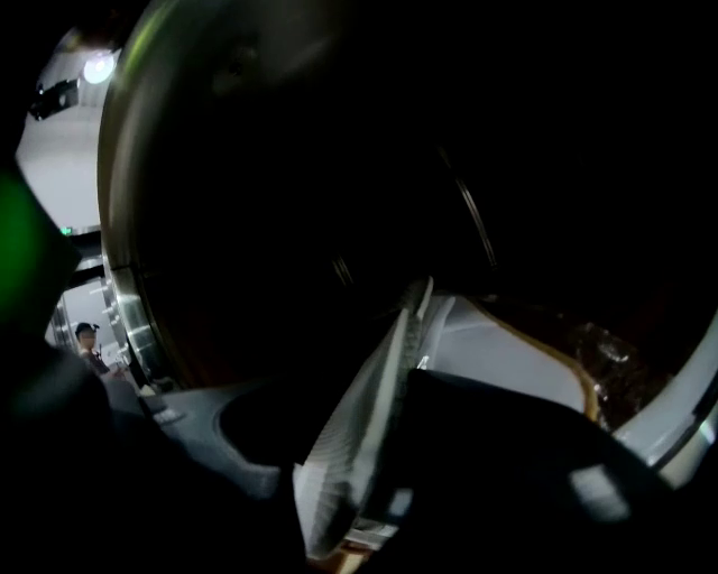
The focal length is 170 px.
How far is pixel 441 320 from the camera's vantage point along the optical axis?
0.149 m

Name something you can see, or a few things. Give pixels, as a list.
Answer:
- white slipper (356, 443)
